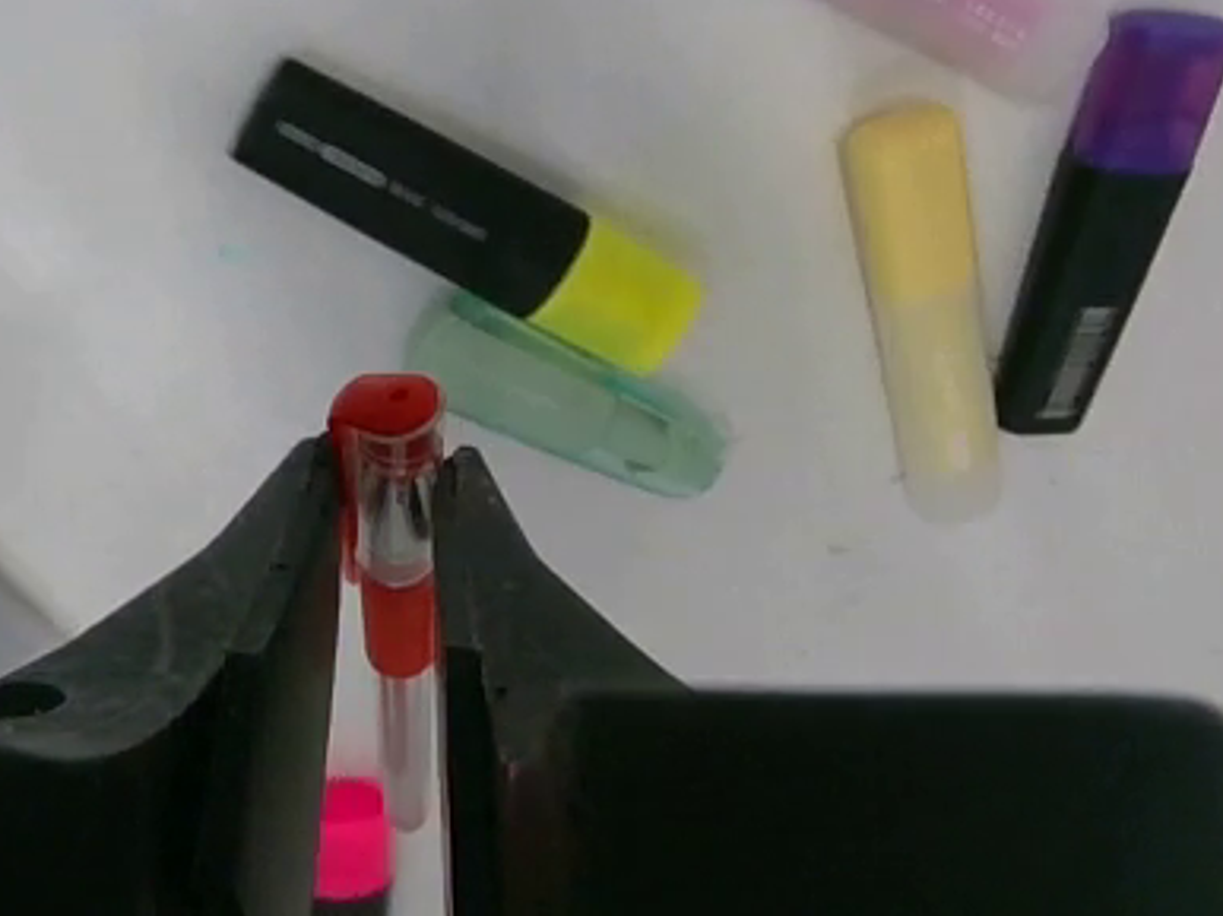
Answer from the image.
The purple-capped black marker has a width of three centimetres.
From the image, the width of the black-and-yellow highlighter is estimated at three centimetres.
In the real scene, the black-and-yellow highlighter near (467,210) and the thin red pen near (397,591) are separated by eleven centimetres, point to point.
